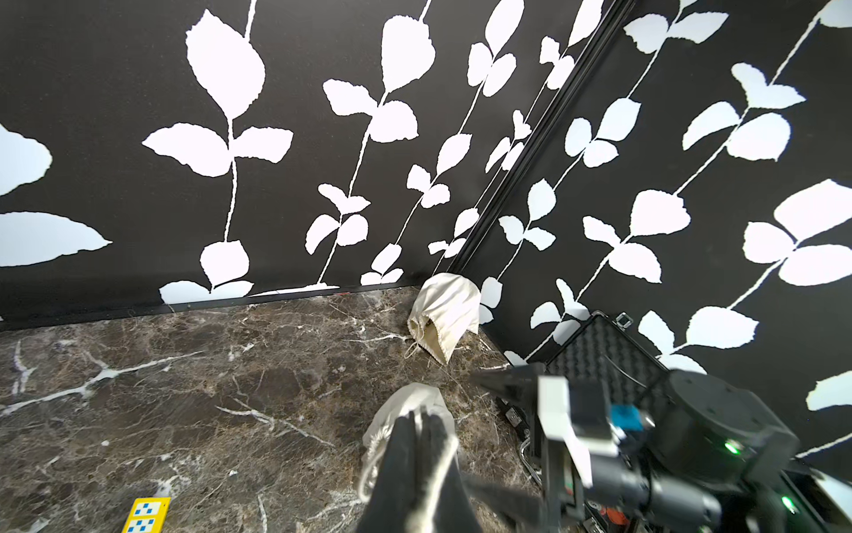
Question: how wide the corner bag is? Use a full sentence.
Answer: The width across the corner bag works out to 0.148 meters.

